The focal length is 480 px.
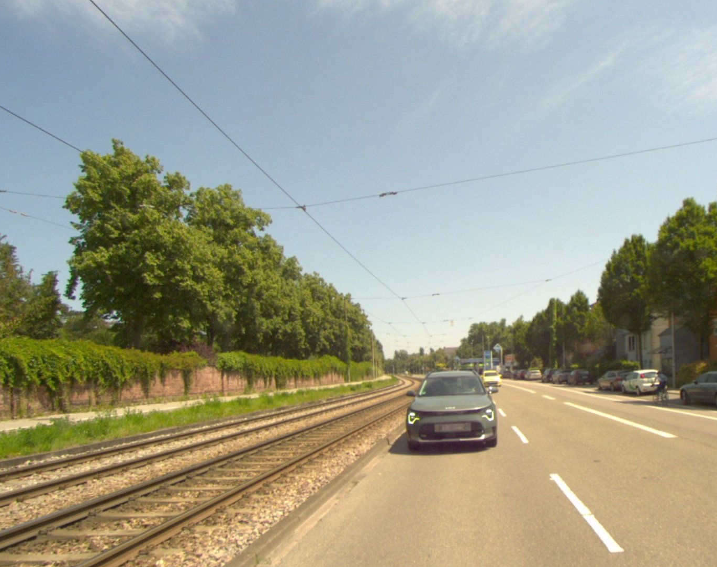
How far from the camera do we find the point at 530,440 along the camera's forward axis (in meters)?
9.91

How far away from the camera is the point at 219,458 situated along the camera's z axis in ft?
34.3

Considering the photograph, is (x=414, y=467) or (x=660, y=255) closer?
(x=414, y=467)

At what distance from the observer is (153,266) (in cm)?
3052

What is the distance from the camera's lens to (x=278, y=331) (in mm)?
54543

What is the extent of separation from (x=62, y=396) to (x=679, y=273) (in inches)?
1251

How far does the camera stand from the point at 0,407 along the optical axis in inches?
702

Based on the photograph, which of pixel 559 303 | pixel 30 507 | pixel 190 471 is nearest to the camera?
pixel 30 507

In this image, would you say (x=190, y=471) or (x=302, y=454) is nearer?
(x=190, y=471)

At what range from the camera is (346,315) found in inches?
3212

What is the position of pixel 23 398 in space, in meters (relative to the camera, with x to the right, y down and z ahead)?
(-10.86, 4.08, 18.44)

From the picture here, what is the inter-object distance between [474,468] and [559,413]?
31.2 feet

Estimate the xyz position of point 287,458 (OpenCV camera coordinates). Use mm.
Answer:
(-1421, 3689, 10123)

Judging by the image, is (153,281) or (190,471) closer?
(190,471)

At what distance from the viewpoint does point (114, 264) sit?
31305 mm

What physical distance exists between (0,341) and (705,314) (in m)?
35.6

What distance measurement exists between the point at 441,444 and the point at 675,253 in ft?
87.1

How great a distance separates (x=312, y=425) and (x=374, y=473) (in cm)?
857

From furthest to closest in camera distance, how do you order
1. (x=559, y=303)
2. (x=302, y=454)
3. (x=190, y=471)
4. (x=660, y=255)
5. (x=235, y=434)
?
(x=559, y=303)
(x=660, y=255)
(x=235, y=434)
(x=302, y=454)
(x=190, y=471)

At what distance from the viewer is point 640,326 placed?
36019 millimetres

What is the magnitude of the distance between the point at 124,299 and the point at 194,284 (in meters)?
4.03

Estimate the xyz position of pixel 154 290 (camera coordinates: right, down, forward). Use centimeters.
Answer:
(-1100, 75, 3070)

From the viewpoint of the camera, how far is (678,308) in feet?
87.0
